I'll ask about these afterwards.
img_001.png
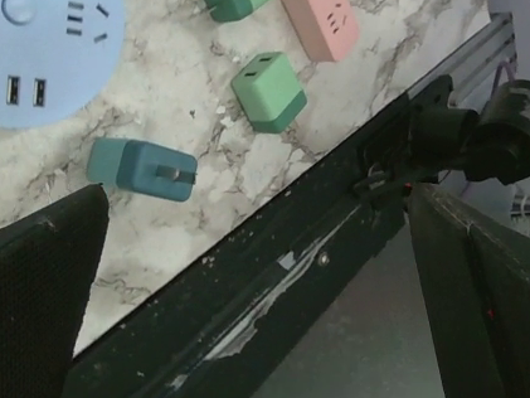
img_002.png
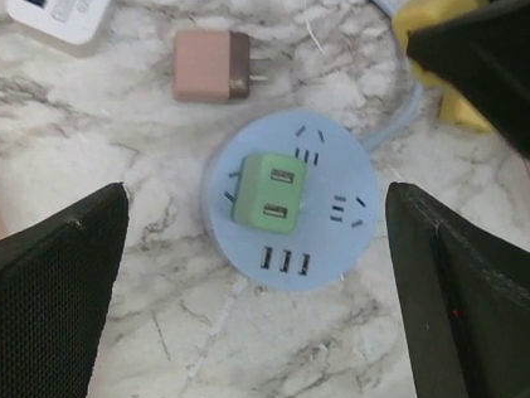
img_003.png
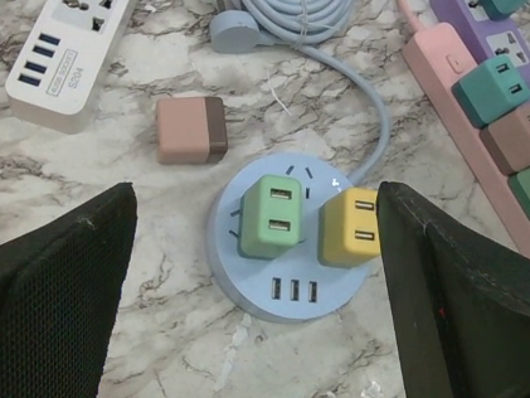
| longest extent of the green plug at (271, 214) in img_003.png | 4.9 cm |
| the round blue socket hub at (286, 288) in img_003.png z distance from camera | 33.5 cm |
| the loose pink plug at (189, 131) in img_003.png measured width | 4.6 cm |
